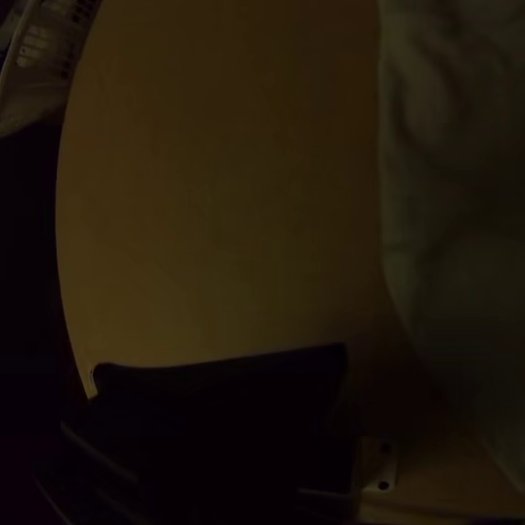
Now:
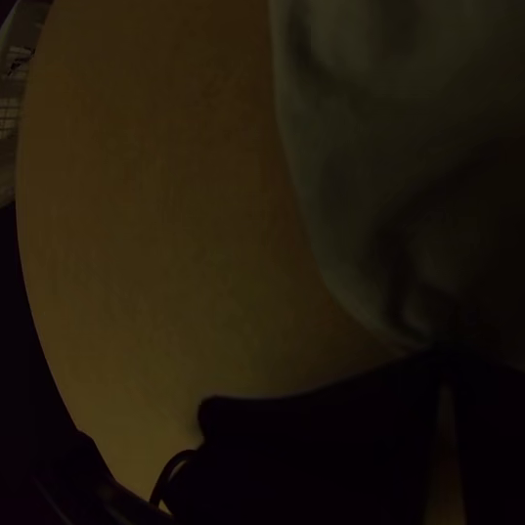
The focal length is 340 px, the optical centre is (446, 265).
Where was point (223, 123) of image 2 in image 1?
[332, 145]
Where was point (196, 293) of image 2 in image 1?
[280, 259]
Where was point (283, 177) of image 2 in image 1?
[373, 194]
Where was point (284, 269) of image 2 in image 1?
[361, 253]
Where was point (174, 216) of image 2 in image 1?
[275, 199]
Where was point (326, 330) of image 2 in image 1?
[379, 298]
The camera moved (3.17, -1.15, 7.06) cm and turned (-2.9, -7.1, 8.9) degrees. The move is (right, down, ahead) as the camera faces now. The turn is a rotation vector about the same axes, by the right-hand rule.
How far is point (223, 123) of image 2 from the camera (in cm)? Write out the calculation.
In image 1: (332, 145)
Lens distortion: too large to triangulate
Estimated depth ≈ 9.4 cm
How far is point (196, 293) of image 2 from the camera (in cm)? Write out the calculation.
In image 1: (280, 259)
Lens distortion: too large to triangulate
Estimated depth ≈ 10.8 cm
